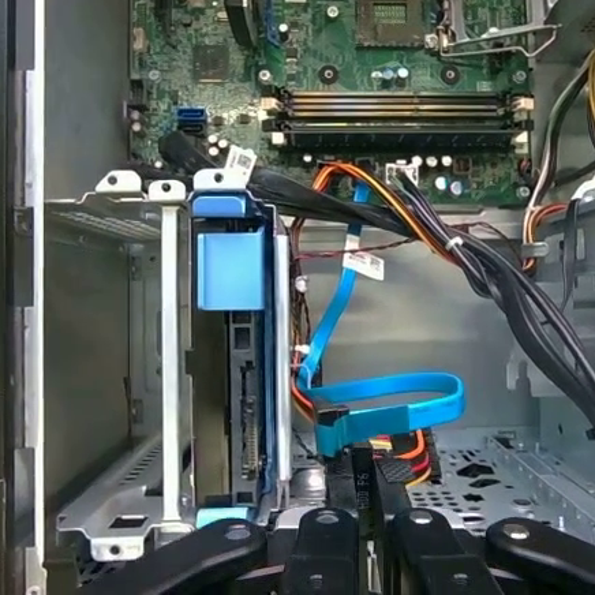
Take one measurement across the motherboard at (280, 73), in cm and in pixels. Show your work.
True size ≈ 24.2 cm
Edges: (131, 73), (528, 73)
Apparent size = 528 - 131 = 397 px
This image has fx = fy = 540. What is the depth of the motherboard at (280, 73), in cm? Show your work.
Distance = focal length * true size / apparent size = 540 * 24.2 / 397 = 32.9 cm
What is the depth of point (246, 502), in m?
0.184
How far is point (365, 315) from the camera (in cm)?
34.3
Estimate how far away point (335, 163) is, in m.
0.297
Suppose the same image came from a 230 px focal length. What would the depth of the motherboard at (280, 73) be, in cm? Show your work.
Distance = focal length * true size / apparent size = 230 * 24.2 / 397 = 14.0 cm
